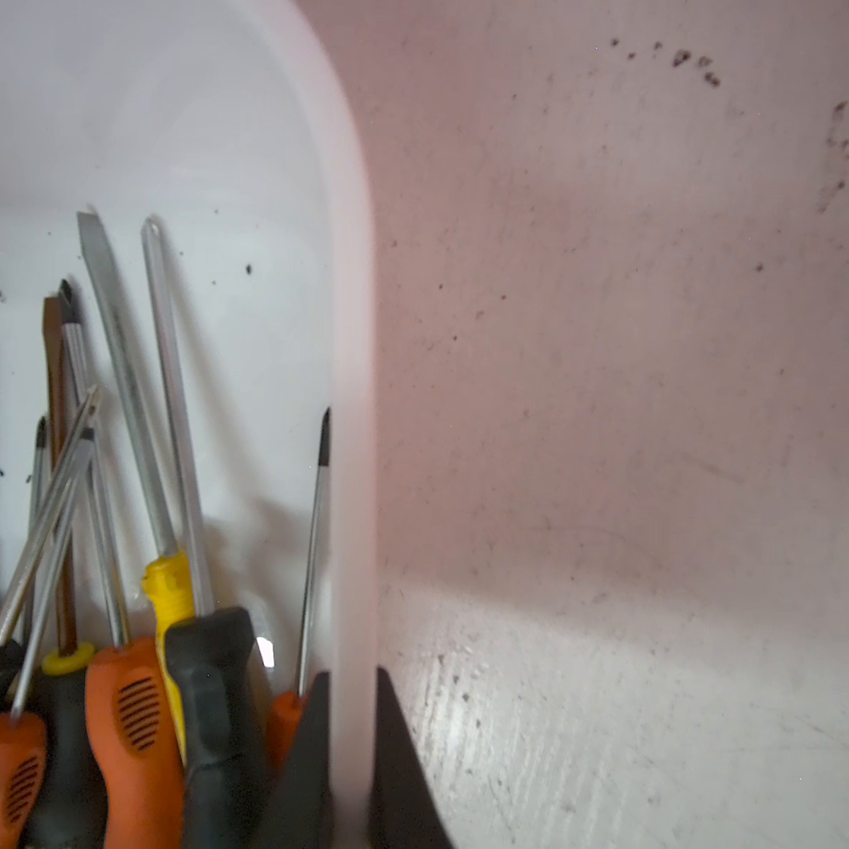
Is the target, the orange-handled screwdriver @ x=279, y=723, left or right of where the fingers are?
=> Confirmed: left.
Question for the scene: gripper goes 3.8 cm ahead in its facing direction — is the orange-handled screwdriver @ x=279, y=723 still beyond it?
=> Nope
